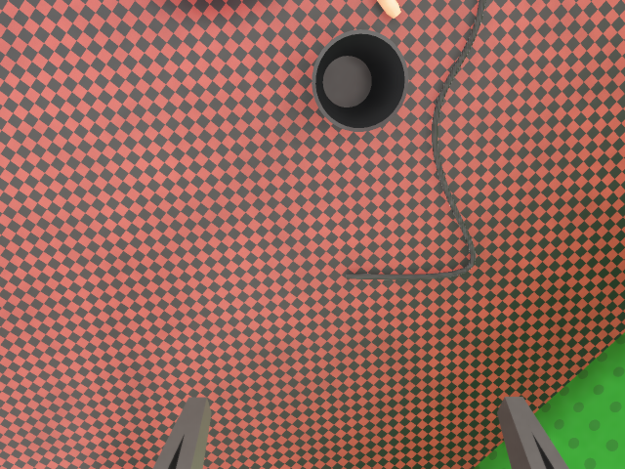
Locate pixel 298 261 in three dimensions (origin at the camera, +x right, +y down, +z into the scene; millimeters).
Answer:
(-15, 29, 504)

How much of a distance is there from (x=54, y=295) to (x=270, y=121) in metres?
0.292

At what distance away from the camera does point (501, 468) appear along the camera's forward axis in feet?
2.065

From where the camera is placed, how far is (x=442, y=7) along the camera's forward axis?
43.3 cm

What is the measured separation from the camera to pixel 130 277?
1.646 feet

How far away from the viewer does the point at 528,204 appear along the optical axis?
0.496m

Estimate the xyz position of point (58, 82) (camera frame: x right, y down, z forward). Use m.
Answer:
(-0.233, -0.139, 0.440)

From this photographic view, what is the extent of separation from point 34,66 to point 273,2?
225 millimetres

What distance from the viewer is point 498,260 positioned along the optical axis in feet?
1.687

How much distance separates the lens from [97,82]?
44.2 cm

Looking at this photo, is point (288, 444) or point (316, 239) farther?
point (288, 444)

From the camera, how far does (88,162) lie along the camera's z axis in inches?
18.25

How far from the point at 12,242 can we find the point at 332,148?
33.6cm

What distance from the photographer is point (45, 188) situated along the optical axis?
1.540ft

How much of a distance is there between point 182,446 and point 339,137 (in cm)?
38.5

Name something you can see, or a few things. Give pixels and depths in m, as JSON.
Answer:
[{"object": "cup", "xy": [359, 80], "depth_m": 0.447}]
